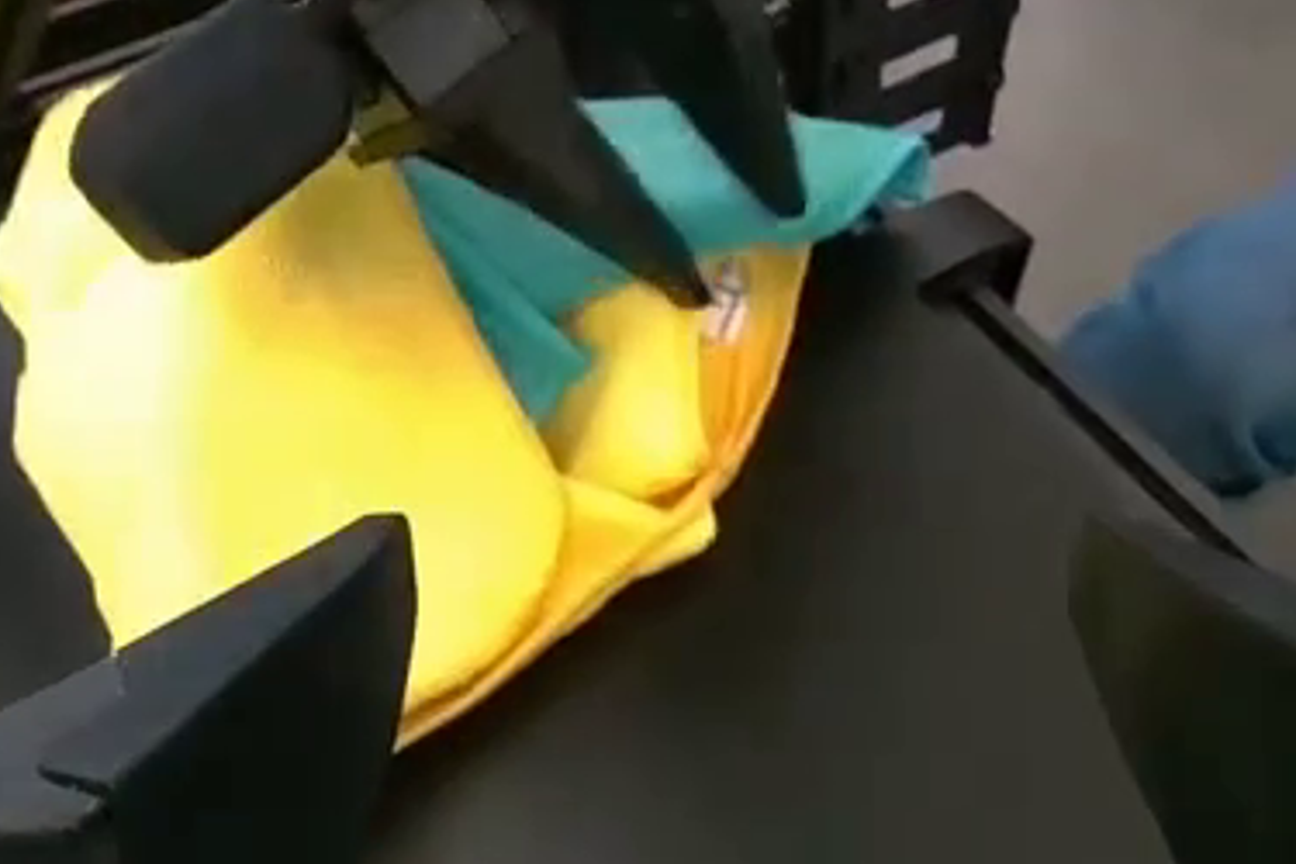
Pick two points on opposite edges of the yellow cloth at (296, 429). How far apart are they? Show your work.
Real size ≈ 16.8 cm
Edge pixels: (25, 370), (713, 520)
Apparent size = √((713 − 25)² + (520 − 370)²) = 704 px
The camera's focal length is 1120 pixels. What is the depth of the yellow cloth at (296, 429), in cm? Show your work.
Distance = focal length × real size ÷ apparent size = 1120 × 16.8 ÷ 704 = 26.7 cm
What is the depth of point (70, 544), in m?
0.275
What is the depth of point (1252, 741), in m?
0.080
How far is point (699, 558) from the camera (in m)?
0.260
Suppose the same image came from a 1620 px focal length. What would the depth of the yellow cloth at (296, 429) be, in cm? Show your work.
Distance = focal length × real size ÷ apparent size = 1620 × 16.8 ÷ 704 = 38.7 cm
